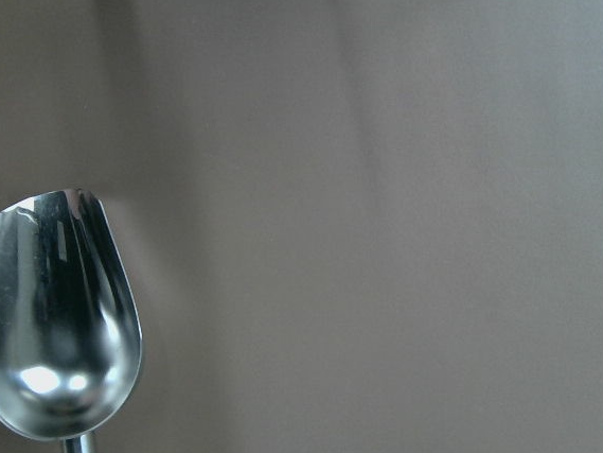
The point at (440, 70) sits 13 in from the camera.
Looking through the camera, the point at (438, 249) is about 13 in away.
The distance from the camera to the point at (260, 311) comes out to 13 in.
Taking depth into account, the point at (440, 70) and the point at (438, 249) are 5 in apart.
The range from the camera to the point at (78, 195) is 12 in.
